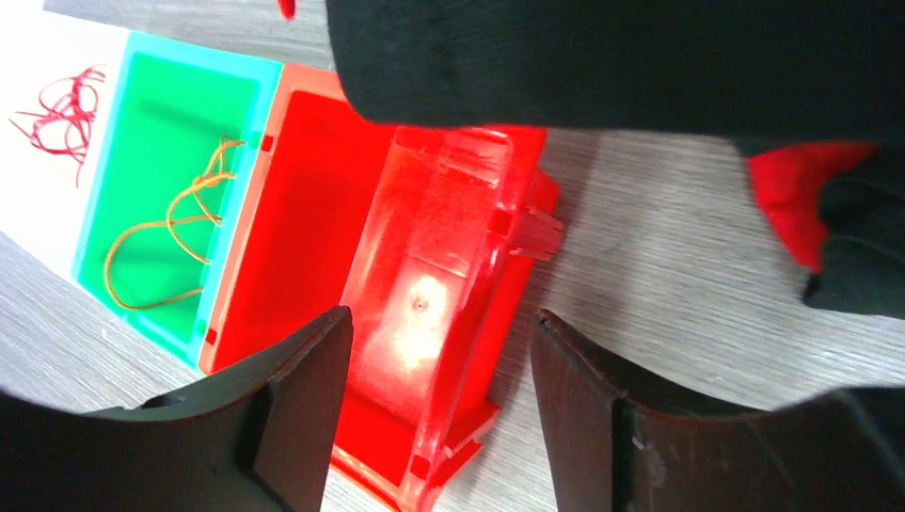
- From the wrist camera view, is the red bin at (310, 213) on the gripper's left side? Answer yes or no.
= Yes
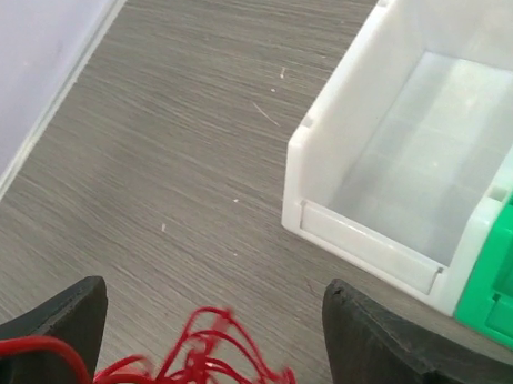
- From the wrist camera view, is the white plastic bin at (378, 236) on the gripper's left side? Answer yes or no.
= No
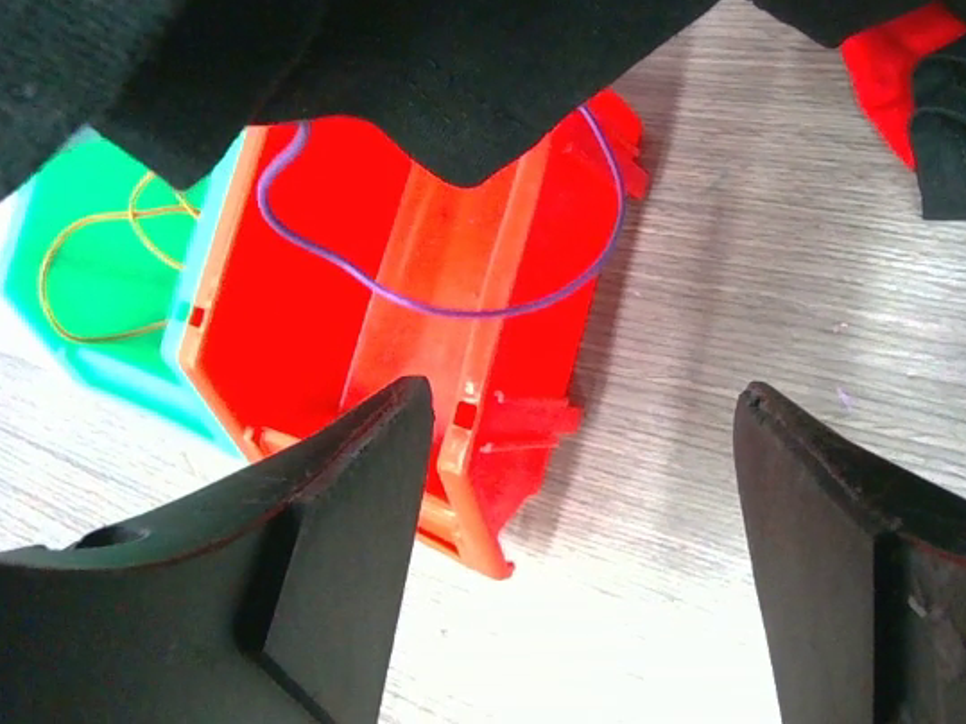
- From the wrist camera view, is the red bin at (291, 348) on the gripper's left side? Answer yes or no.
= Yes
